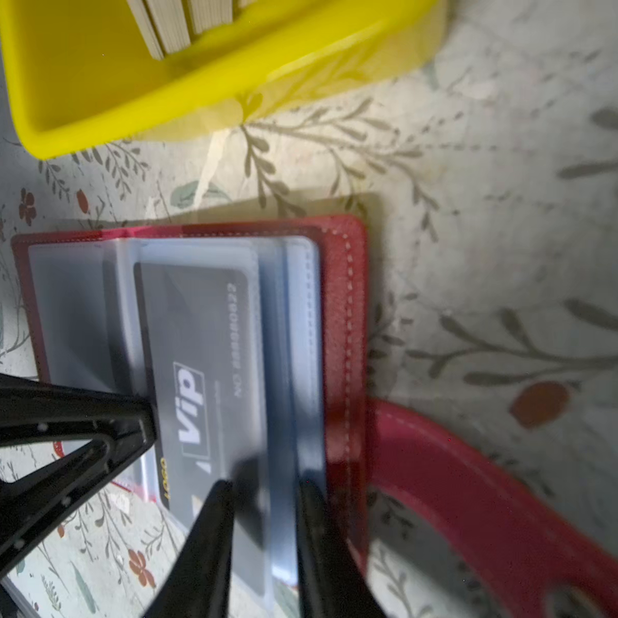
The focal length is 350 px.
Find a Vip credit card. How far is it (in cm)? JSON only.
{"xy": [198, 303], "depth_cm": 9.5}
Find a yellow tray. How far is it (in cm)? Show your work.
Position in the image: (57, 86)
Edges: (6, 79), (380, 79)
Span in pixels = 380 − 6 = 374 px
True span ≈ 8.3 cm
Depth = focal length × true span / span in pixels = 350 × 8.3 / 374 = 7.8 cm
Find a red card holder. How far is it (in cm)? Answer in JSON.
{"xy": [339, 235], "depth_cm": 8.1}
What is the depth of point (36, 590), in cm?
24.7
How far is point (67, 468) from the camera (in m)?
0.115
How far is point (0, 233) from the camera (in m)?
0.187
